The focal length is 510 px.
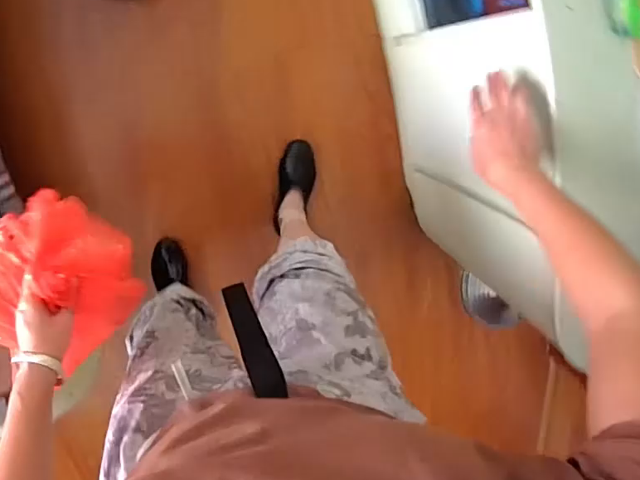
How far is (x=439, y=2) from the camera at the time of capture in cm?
93.1

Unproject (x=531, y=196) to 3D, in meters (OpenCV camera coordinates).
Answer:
(0.214, -0.043, 0.477)

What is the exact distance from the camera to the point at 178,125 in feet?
3.739

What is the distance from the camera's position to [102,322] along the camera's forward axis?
1.864ft

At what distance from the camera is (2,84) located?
3.680 ft

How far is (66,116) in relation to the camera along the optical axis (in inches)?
44.32

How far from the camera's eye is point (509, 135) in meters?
0.537

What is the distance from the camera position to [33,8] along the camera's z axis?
1042 millimetres

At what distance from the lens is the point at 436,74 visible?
0.930m

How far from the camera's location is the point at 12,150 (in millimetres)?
1172

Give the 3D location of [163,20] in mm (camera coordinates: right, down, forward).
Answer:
(-348, -520, 1072)
